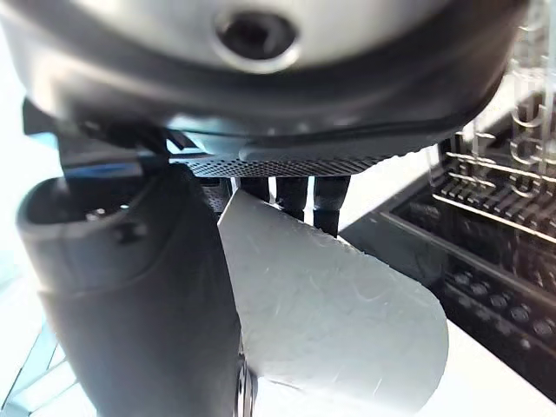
Between the spot at pixel <198, 320> and the spot at pixel <252, 169>, the one that lies farther from the camera is the spot at pixel <252, 169>.
Looking at the spot at pixel <367, 141> and the spot at pixel <338, 332>, the camera sits closer to the spot at pixel <367, 141>.
The spot at pixel <329, 81> lies at roughly 48 mm from the camera.
Between the spot at pixel <206, 258> and the spot at pixel <338, 332>, the distance is 60 mm.
As the crow flies, the spot at pixel <198, 320> to the spot at pixel <252, 169> is 46 mm.
